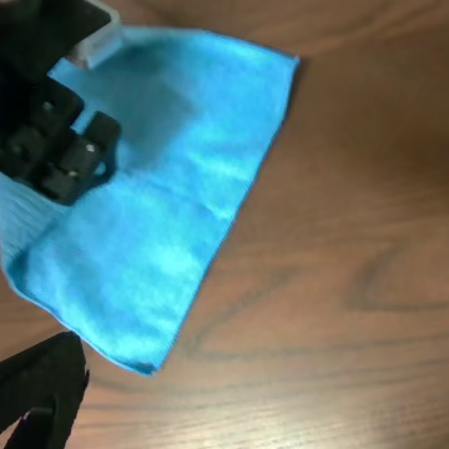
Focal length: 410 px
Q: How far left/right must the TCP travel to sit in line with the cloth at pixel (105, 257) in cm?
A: 15.2 to the left
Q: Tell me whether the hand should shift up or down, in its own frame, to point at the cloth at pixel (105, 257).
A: down
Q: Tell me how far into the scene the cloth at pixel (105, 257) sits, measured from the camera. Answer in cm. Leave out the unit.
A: 35.2
